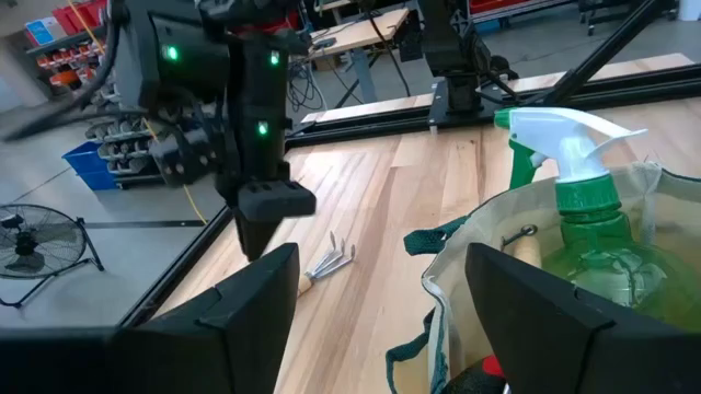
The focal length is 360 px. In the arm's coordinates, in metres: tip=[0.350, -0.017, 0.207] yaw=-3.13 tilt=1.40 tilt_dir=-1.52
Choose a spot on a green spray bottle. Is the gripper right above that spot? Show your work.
Green spray bottle: pixel (587, 219)
Going straight down, the gripper lands: below the picture
Offset right in the picture: about 0.107 m
Offset up in the picture: about 0.078 m
Picture right, in the arm's axes = (cos(yaw), sin(yaw)) = (cos(-3.13), sin(-3.13)) = (-1.000, -0.012)
Picture up, in the arm's axes = (-sin(yaw), cos(yaw)) = (0.012, -1.000)
Move = offset right * picture right + offset up * picture up = 0.107 * (-1.000, -0.012) + 0.078 * (0.012, -1.000) = (-0.106, -0.079) m
Target = tip + move = (0.350, -0.017) + (-0.106, -0.079) = (0.244, -0.096) m
Distance to move = sqrt((-0.106)^2 + (-0.079)^2) = 0.132 m
Lined up (within 0.02 m)? 0.132 >= 0.02, so no
